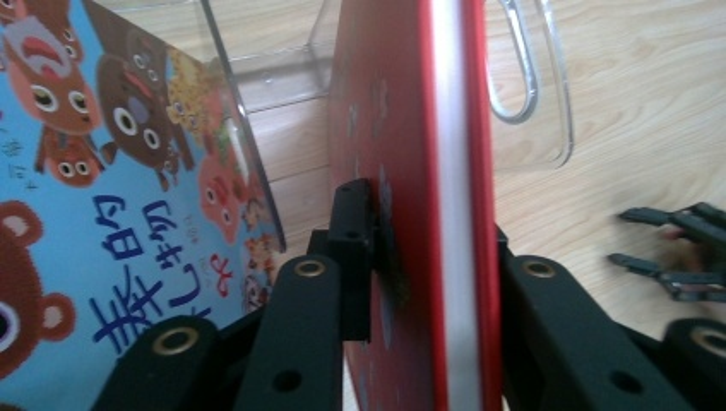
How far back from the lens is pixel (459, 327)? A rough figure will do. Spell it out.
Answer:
sixty-four millimetres
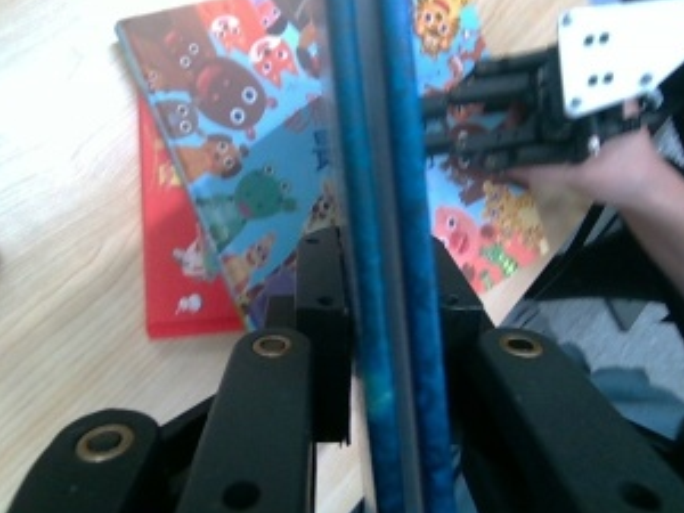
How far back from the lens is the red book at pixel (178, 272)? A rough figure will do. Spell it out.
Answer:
two hundred ninety-six millimetres
